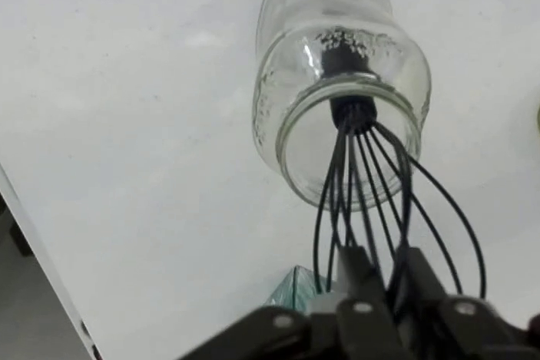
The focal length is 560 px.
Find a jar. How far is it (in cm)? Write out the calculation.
Position in the image: (276, 88)
Edges: (255, 81), (430, 90)
Apparent span = sqrt((430 - 255)^2 + (90 - 81)^2) = 175 px
Actual span ≈ 8.3 cm
Distance = focal length * actual span / apparent span = 560 * 8.3 / 175 = 26.6 cm
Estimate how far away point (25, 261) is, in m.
1.251
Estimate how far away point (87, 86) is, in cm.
40.0
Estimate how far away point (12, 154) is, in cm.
43.3
